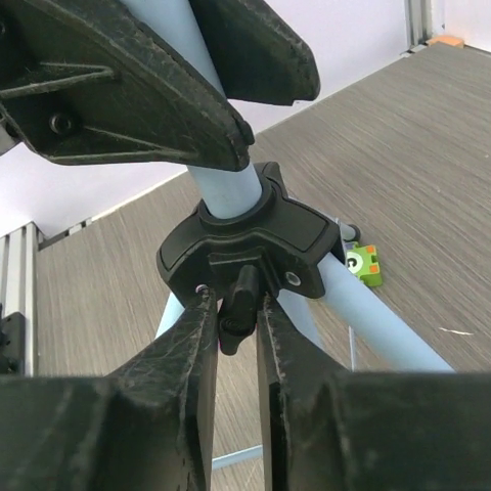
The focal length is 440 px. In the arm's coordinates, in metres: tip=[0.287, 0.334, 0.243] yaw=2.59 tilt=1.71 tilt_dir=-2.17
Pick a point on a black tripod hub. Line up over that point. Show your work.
Black tripod hub: at (248, 241)
Where the gripper would land: (237, 304)
Offset right in the picture ≈ 0.011 m
Offset up in the picture ≈ 0.001 m
Picture right, in the arm's axes = (cos(yaw), sin(yaw)) = (cos(2.59), sin(2.59)) = (-0.852, 0.524)
Picture up, in the arm's axes = (-sin(yaw), cos(yaw)) = (-0.524, -0.852)
Move = offset right × picture right + offset up × picture up = 0.011 × (-0.852, 0.524) + 0.001 × (-0.524, -0.852) = (-0.010, 0.005) m
Goal = tip + move = (0.287, 0.334) + (-0.010, 0.005) = (0.277, 0.339) m
Distance to move = √((-0.010)² + 0.005²) = 0.011 m
Lined up to begin with (within 0.02 m)? 0.011 < 0.02, so yes
